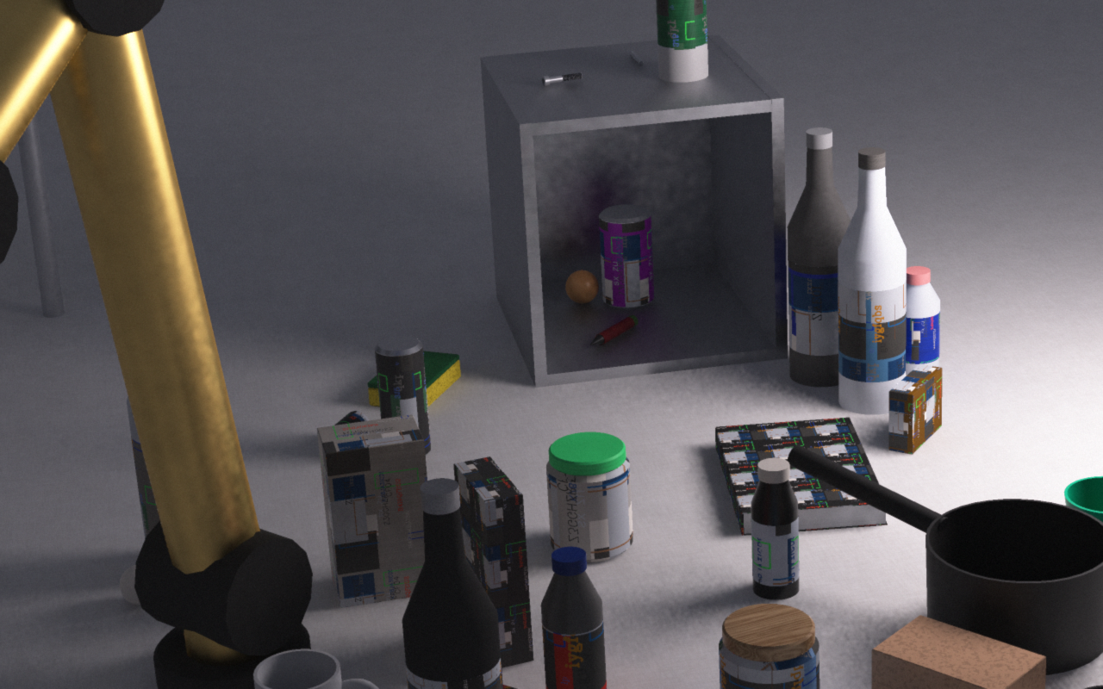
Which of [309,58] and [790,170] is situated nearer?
[790,170]

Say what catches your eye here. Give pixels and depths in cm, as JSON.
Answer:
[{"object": "bottle", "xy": [815, 269], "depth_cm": 258.9}]

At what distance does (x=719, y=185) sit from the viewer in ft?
9.604

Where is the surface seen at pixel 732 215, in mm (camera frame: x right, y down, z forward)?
(232, -164, 2873)

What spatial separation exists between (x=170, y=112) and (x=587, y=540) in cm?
192.1

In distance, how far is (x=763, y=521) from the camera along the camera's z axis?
213.9cm

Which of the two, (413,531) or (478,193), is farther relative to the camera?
(478,193)

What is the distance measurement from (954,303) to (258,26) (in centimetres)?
204.7

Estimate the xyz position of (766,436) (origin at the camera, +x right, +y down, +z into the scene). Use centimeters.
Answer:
(23.5, 10.0, 245.9)

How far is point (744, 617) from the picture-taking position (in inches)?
75.54

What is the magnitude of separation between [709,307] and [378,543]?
813 millimetres

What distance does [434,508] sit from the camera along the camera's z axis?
5.671 feet

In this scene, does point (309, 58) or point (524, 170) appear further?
point (309, 58)

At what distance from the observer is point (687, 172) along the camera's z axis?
296.4cm

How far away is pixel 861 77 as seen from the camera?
3.894m

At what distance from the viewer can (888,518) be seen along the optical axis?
7.591ft

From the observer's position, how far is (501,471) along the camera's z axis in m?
2.066

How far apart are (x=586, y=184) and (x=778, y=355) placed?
0.388 metres
